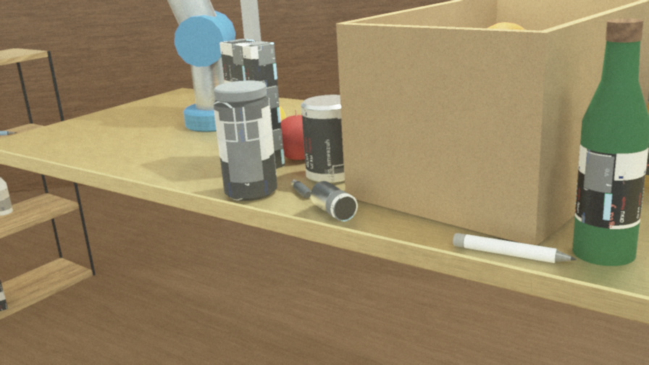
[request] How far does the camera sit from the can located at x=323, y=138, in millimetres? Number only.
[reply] 884
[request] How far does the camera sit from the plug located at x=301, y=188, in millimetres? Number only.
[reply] 866
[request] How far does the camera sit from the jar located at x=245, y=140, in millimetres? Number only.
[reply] 834
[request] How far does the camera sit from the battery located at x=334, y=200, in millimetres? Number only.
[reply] 775
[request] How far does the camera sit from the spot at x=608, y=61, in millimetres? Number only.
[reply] 599
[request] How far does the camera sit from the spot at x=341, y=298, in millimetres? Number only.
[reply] 2191
